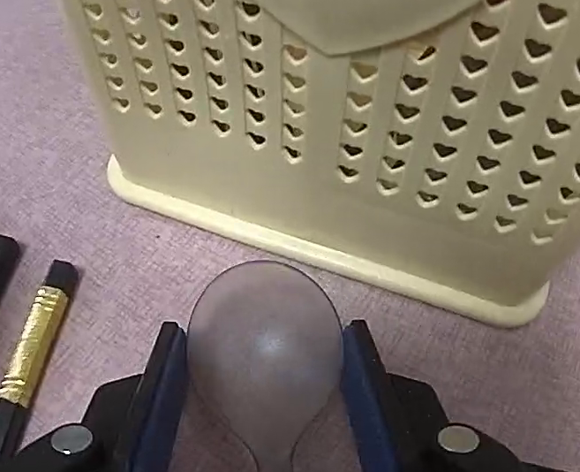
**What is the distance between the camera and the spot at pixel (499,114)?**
Approximately 7.8 centimeters

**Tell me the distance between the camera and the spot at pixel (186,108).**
Approximately 10.6 centimeters

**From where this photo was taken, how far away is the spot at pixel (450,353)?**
Approximately 13.0 centimeters

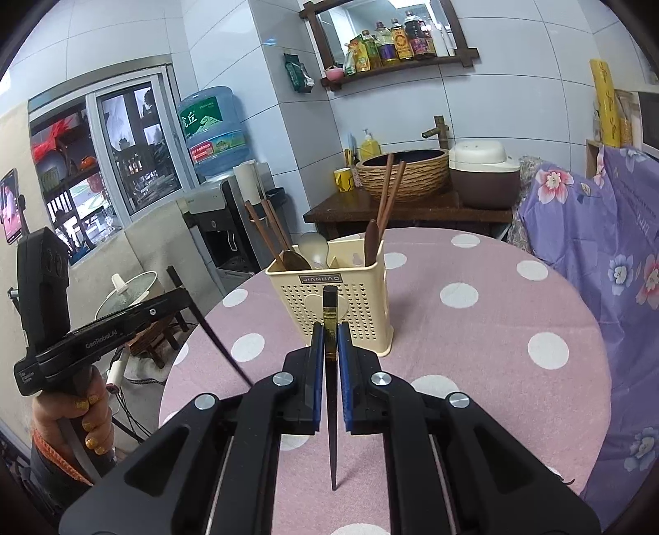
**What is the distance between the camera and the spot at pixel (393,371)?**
Approximately 31.4 centimeters

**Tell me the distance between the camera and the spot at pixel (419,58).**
Approximately 73.4 centimeters

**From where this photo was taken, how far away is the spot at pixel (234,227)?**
Approximately 96.5 centimeters

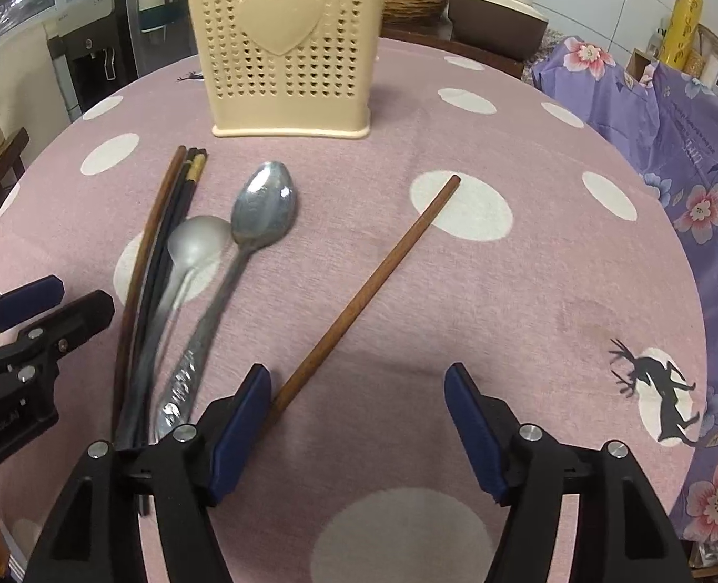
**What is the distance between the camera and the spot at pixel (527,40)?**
Approximately 47.3 centimeters

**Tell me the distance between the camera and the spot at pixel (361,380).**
Approximately 13.2 centimeters

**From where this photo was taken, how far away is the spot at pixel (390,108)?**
Approximately 27.7 centimeters

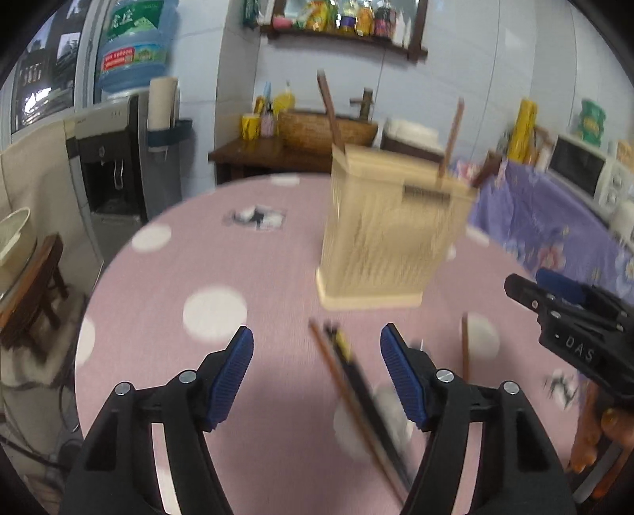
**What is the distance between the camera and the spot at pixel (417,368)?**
Approximately 7.9 centimeters

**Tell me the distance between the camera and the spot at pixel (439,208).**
Approximately 19.8 centimeters

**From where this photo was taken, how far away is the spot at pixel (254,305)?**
Approximately 25.6 centimeters

